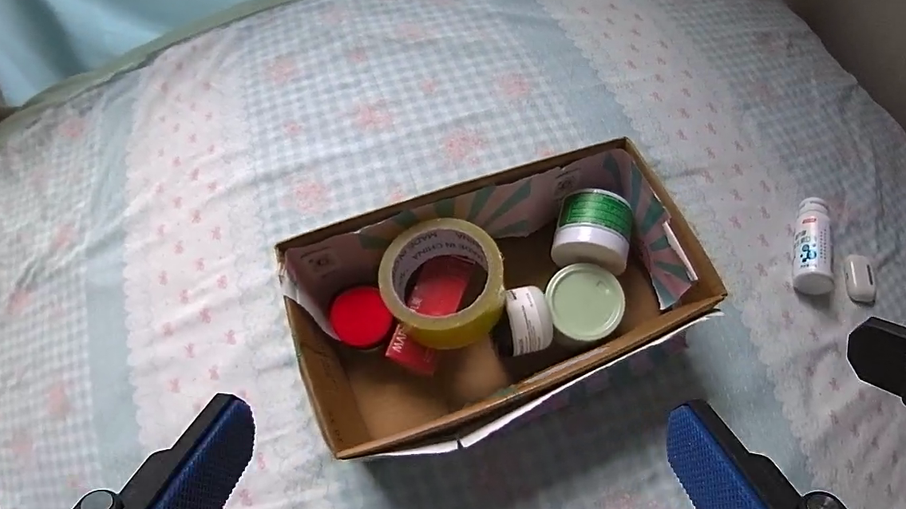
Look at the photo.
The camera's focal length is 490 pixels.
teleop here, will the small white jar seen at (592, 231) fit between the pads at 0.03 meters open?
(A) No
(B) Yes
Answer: A
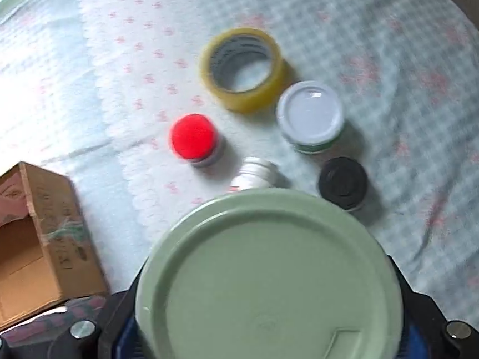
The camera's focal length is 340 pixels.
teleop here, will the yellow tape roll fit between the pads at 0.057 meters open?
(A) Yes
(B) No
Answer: B
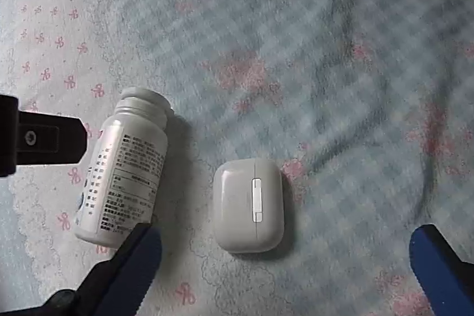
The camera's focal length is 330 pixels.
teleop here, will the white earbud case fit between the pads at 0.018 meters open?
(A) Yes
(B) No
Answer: B
